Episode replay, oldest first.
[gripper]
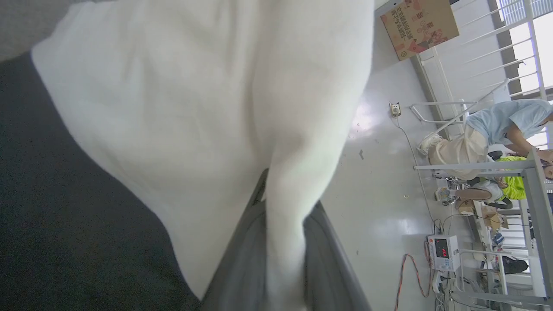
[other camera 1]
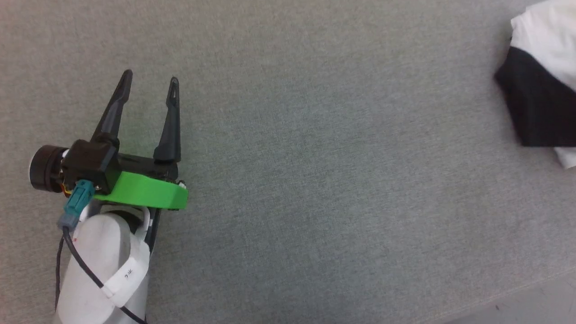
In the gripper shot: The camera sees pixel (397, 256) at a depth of one hundred twenty-six centimetres.
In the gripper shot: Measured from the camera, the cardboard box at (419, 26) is one hundred ninety-two centimetres away.
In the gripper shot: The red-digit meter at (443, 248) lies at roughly one hundred forty-eight centimetres from the camera.
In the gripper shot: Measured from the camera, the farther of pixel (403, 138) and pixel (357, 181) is pixel (403, 138).
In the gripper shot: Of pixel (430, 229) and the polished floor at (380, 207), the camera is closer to the polished floor at (380, 207).
